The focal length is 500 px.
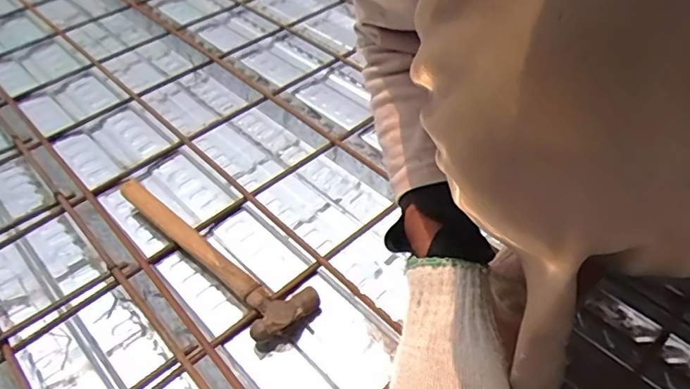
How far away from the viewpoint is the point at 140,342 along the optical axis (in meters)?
0.602

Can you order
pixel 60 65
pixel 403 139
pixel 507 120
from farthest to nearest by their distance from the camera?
1. pixel 60 65
2. pixel 403 139
3. pixel 507 120

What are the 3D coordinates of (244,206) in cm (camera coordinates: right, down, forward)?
(-12.9, 1.6, 64.4)

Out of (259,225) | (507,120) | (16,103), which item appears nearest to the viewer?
(507,120)

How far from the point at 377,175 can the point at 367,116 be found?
0.091m

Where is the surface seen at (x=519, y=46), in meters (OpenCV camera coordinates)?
(0.046, -0.038, 0.130)

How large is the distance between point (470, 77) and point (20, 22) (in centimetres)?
123.4

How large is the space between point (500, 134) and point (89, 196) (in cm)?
63.6

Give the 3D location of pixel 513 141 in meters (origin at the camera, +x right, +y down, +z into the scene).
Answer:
(0.047, -0.015, 0.140)

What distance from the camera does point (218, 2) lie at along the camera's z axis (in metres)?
1.033

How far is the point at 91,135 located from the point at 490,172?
30.51 inches

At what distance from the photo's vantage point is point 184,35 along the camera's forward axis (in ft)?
3.220

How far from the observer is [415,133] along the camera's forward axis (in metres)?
0.362

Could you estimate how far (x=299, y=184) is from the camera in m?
0.748

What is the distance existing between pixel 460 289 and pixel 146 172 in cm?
53.3

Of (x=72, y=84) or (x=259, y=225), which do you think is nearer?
(x=259, y=225)

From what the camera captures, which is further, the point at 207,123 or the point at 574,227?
the point at 207,123

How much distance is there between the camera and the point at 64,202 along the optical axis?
2.128 feet

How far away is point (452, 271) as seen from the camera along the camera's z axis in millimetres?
316

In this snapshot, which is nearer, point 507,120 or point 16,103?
point 507,120

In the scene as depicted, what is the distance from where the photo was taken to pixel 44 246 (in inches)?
26.56

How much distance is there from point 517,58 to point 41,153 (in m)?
0.794

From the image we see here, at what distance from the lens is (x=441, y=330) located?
30.8 centimetres
